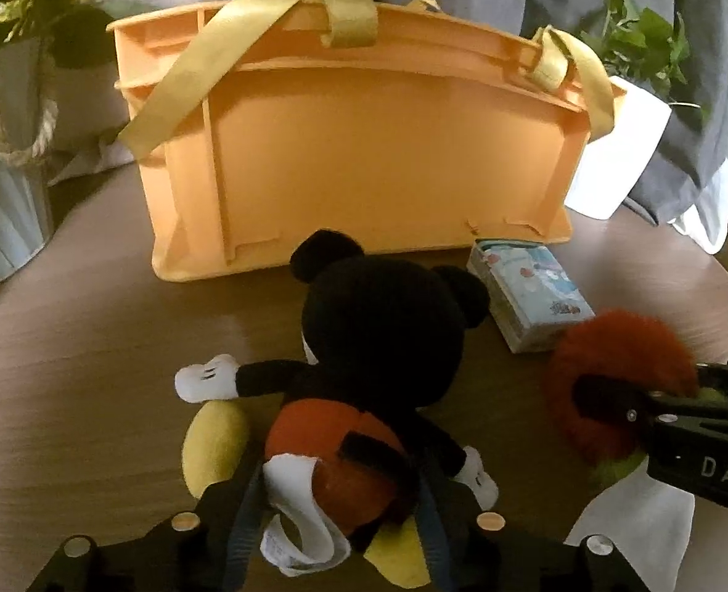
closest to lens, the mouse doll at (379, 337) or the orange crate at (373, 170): The mouse doll
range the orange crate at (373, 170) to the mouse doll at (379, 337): 11 centimeters
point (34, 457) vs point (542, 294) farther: Point (542, 294)
